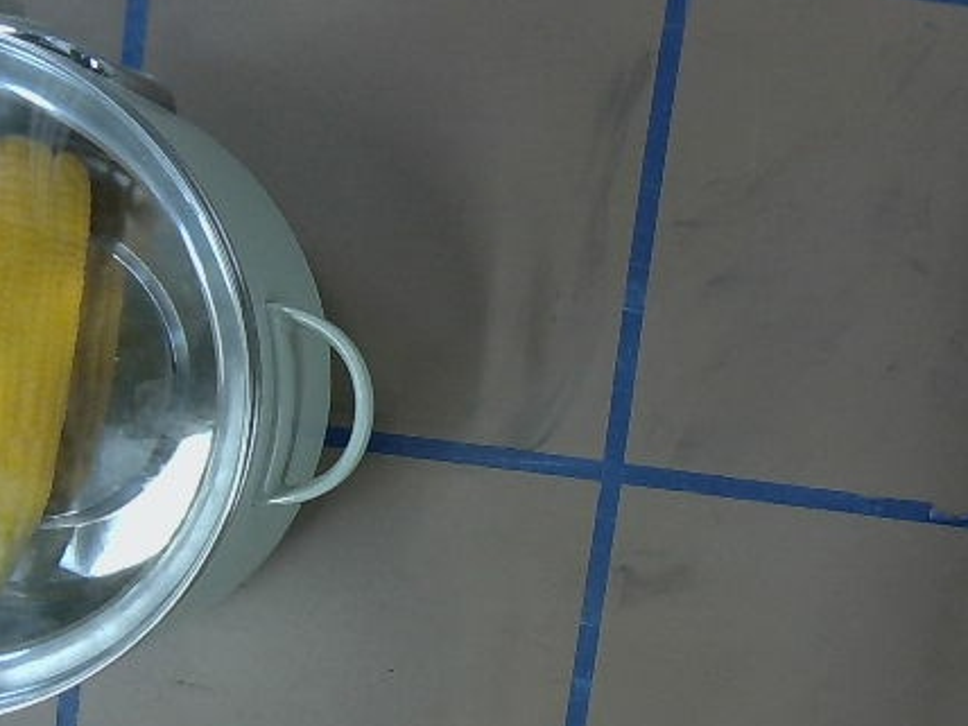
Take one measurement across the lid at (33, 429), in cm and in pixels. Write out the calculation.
Real size ≈ 22.1 cm
Opposite edges: (33, 46), (33, 699)
Apparent size = 699 − 46 = 653 px
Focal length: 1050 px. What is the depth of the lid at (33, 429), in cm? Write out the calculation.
Depth = focal length × real size / apparent size = 1050 × 22.1 / 653 = 35.5 cm
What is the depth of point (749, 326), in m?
0.49
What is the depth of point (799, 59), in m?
0.48
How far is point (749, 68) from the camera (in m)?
0.48
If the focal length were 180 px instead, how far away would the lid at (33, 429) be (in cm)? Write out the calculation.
Depth = focal length × real size / apparent size = 180 × 22.1 / 653 = 6.1 cm
